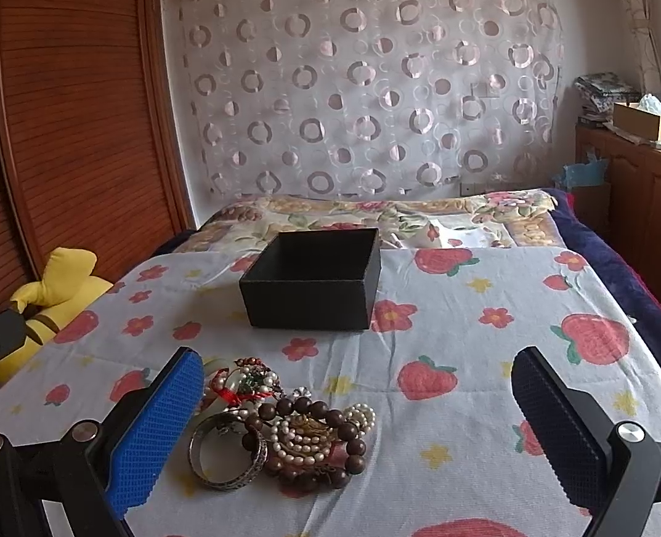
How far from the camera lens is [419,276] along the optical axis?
0.451m

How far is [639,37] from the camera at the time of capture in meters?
1.188

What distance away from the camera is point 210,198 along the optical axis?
2.419 m

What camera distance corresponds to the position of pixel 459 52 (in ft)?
5.762

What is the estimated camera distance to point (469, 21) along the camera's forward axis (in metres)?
1.660

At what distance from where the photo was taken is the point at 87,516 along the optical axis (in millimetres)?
44

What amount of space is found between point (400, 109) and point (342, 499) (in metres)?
2.091

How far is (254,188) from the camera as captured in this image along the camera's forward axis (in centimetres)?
234.0

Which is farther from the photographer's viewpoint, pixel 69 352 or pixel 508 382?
pixel 69 352

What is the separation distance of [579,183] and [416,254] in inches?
62.01

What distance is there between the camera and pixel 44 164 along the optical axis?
2.575 feet

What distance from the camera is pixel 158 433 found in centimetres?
8.1

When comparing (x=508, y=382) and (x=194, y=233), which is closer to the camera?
(x=508, y=382)

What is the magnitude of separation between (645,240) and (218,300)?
5.610 ft

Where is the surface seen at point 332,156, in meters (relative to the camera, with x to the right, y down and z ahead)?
(0.010, -0.656, 2.173)

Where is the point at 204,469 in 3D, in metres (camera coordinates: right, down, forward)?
(-0.095, 0.149, 0.242)

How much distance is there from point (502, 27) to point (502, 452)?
2185 millimetres

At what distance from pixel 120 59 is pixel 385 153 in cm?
152.2

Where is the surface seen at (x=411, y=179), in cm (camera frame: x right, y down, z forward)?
(47.7, -52.3, 216.2)

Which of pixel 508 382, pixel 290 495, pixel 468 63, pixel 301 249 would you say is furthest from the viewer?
pixel 468 63

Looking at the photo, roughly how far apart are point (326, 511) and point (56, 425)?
0.274 meters

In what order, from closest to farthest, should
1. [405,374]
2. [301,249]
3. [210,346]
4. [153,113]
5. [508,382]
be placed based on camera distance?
1. [508,382]
2. [405,374]
3. [210,346]
4. [301,249]
5. [153,113]

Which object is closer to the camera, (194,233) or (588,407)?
(588,407)
